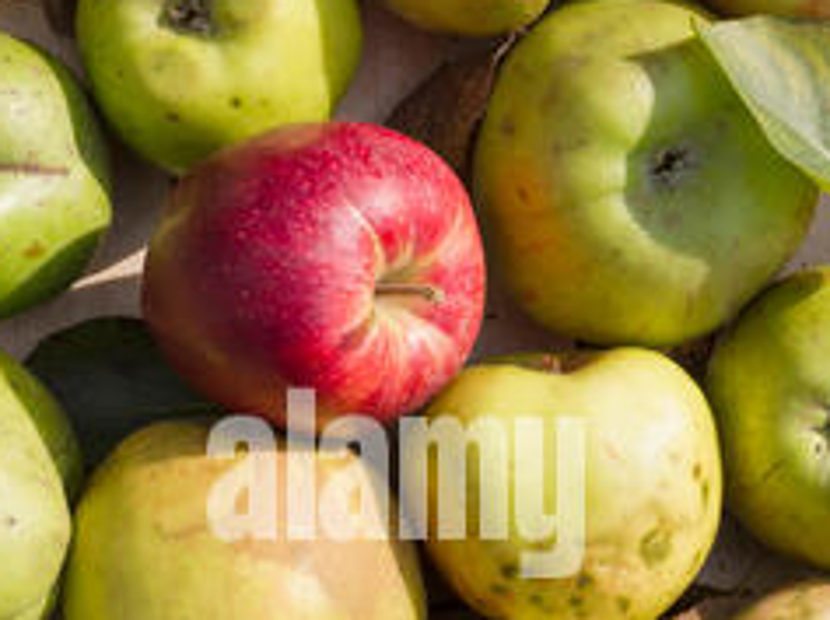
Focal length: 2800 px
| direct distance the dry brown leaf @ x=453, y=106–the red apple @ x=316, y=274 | 8.7 centimeters |
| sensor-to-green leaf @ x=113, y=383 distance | 65.3 centimeters |
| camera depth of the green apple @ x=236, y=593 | 60.6 centimeters |
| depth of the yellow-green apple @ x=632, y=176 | 63.7 centimeters |
